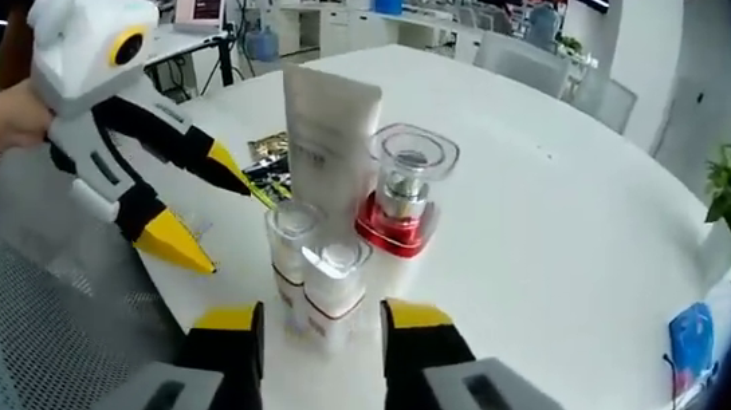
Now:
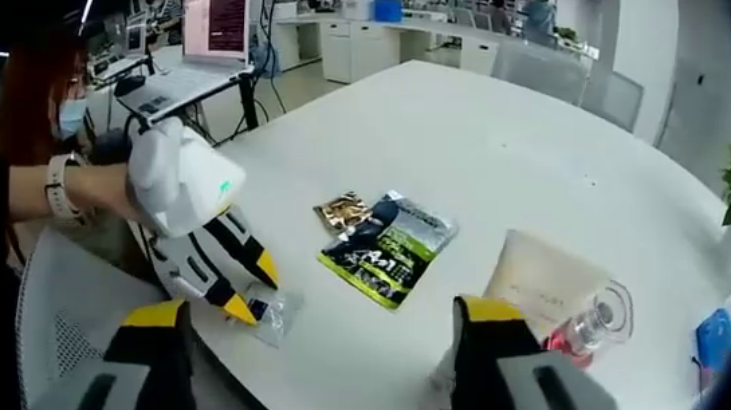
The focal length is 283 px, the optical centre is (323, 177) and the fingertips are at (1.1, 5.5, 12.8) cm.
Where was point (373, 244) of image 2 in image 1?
[285, 169]
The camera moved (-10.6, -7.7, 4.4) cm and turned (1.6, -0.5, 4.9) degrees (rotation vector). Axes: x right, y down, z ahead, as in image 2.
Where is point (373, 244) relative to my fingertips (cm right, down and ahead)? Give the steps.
Match in image 1: (285, 169)
Lens distortion: small
Without the rotation = (285, 169) rotated by (-1.6, 0.5, -4.9) degrees = (287, 180)
Shift in x = 287 - 373 = -86 px
Pixels from centre = 287 - 323 = -36 px
Depth = (focal length * move right - pixels from centre * move ahead) / shift = (283 * (-10.6) - (-36) * 4.4) / (-86) = (-2999.8 - (-158.4)) / (-86) = -2841.4 / (-86) = 33.0 cm
Right of the camera ≈ 6.0 cm
Down from the camera ≈ 8.1 cm
From the fingertips = (right, down, depth) - fingertips = (6.0, 8.1, 33.0) - (1.1, 5.5, 12.8) = (4.9, 2.6, 20.2) cm
Between the fingers? no
